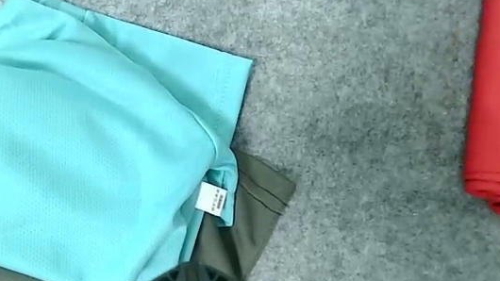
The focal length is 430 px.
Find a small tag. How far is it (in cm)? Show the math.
Location: (212, 199)
Opposite edges: (207, 212), (214, 186)
Span in pixels = √((214 - 207)² + (212 - 186)²) = 27 px
Physical span ≈ 1.3 cm
Depth = focal length · physical span / span in pixels = 430 · 1.3 / 27 = 20.7 cm
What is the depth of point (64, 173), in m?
0.175
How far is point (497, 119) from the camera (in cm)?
20.1
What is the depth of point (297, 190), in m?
0.218
